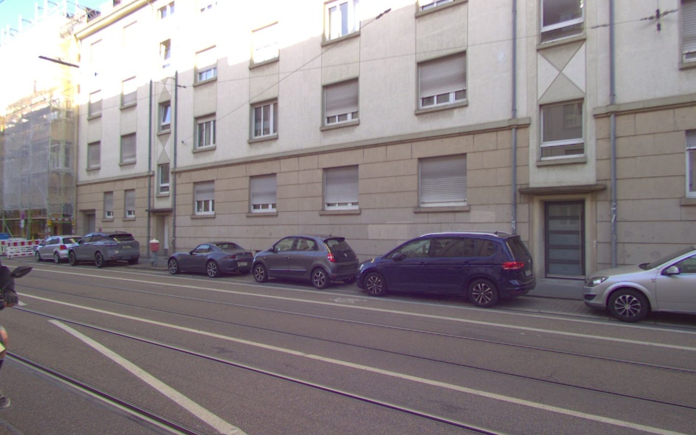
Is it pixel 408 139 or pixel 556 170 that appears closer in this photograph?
pixel 556 170

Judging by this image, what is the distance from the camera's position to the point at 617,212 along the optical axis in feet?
40.9

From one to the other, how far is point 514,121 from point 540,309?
604 cm

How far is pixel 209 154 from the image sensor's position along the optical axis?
22219 millimetres

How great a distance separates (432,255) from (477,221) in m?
4.00

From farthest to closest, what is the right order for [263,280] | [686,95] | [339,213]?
1. [339,213]
2. [263,280]
3. [686,95]

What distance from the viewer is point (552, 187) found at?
1311 cm

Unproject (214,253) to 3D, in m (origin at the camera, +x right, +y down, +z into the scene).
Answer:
(-4.76, 1.26, 16.27)

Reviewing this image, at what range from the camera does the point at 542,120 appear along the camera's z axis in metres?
13.8

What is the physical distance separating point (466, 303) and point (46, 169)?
28849mm

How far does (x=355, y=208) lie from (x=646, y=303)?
10.3 metres

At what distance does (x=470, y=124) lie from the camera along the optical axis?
14.8m

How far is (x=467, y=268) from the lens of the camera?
1063 centimetres

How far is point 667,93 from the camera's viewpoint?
12060 millimetres

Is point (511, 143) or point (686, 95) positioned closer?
point (686, 95)

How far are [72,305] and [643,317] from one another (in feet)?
36.2

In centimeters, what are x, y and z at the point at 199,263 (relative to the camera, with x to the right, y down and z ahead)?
(-535, 160, 1641)

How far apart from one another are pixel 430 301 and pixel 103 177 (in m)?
24.5

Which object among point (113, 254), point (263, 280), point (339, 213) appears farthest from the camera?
point (113, 254)

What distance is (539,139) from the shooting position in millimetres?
13700

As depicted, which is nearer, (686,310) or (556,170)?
(686,310)

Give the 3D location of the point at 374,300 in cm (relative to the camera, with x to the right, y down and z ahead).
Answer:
(63, 196, 1128)

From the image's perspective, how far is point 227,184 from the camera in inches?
843
